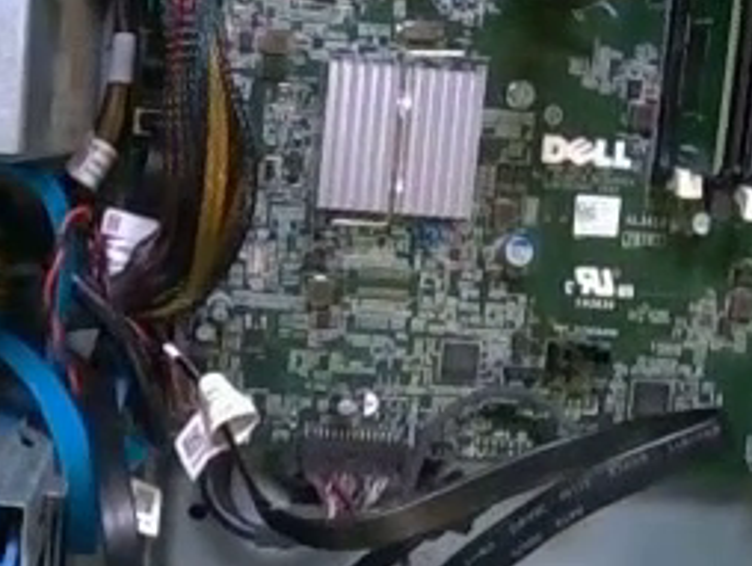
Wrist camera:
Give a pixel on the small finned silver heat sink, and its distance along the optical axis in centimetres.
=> (407, 131), 32.2 cm
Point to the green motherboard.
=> (504, 241)
